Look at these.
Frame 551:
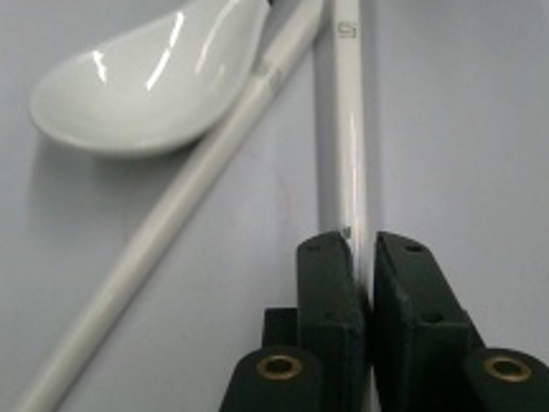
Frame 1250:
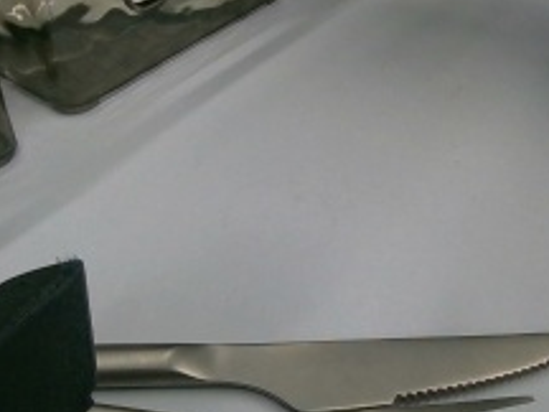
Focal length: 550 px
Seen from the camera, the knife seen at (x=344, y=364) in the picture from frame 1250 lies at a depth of 154 mm.
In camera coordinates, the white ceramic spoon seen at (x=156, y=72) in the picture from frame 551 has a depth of 150 mm.
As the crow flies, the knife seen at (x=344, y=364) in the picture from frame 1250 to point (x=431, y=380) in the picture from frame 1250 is 25 mm.
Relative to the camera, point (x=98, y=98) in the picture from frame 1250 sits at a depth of 230 mm.
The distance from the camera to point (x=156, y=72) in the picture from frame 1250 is 254 mm.
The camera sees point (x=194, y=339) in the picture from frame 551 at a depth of 119 mm.
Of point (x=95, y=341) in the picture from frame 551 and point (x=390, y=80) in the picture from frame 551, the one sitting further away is point (x=390, y=80) in the picture from frame 551.
